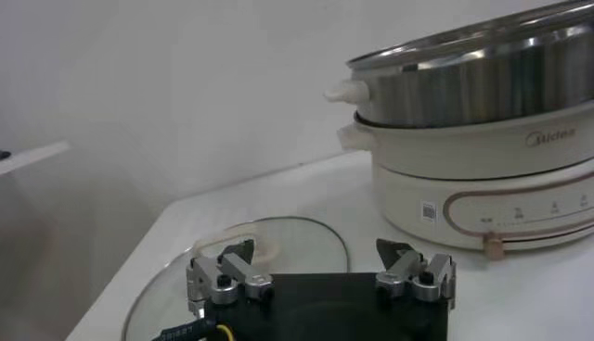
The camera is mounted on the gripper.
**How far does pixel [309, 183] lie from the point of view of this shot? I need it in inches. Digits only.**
25

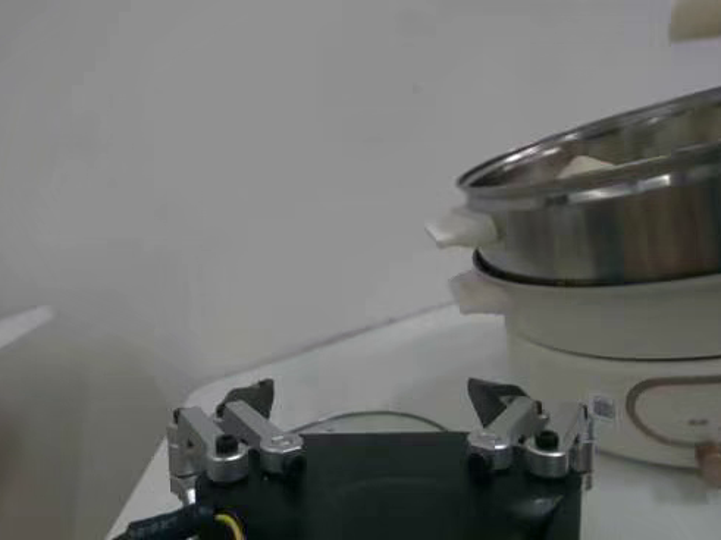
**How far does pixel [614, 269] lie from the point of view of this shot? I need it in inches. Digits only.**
12

